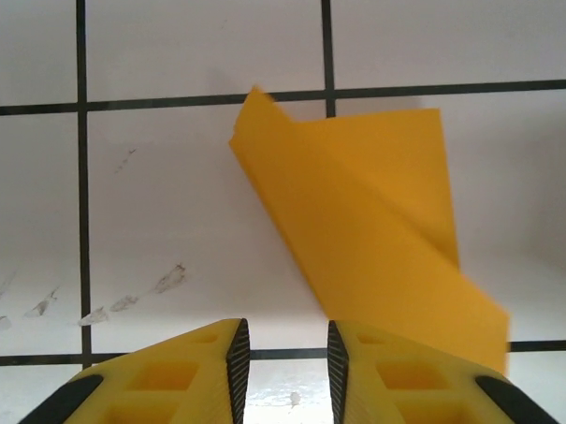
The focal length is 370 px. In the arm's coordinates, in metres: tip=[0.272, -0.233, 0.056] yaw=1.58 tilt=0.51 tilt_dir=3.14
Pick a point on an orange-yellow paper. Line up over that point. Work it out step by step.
Orange-yellow paper: pixel (353, 189)
Where the gripper would land: (287, 297)
Offset right in the image ≈ 0.023 m
Offset up in the image ≈ 0.041 m
Image right, in the arm's axes = (cos(yaw), sin(yaw)) = (cos(1.58), sin(1.58)) = (-0.009, 1.000)
Image up, in the arm's axes = (-sin(yaw), cos(yaw)) = (-1.000, -0.009)
Move = offset right × image right + offset up × image up = 0.023 × (-0.009, 1.000) + 0.041 × (-1.000, -0.009) = (-0.041, 0.023) m
Target = tip + move = (0.272, -0.233) + (-0.041, 0.023) = (0.231, -0.210) m
Distance to move = √((-0.041)² + 0.023²) = 0.047 m
Lined up already (within 0.02 m)? 0.047 ≥ 0.02, so no
